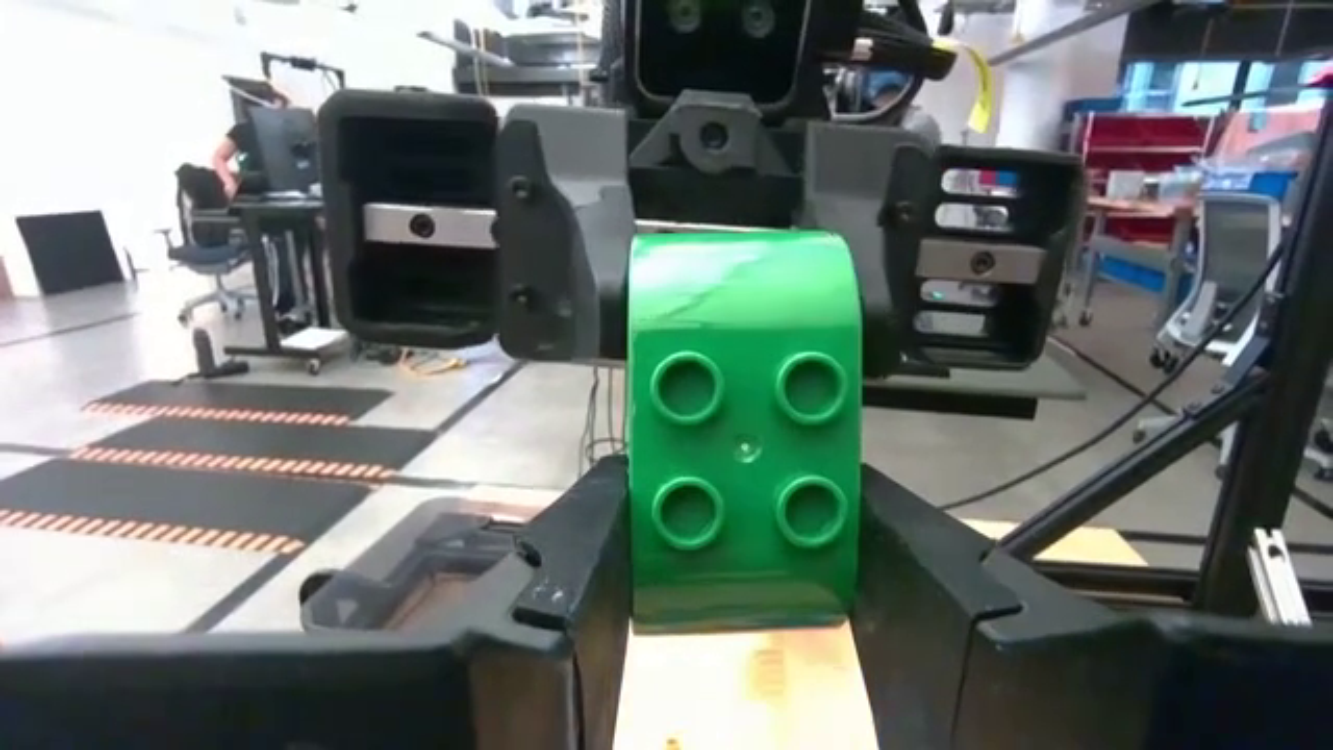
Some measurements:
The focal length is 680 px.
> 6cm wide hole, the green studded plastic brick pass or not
yes
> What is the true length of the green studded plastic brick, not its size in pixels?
roughly 5.6cm
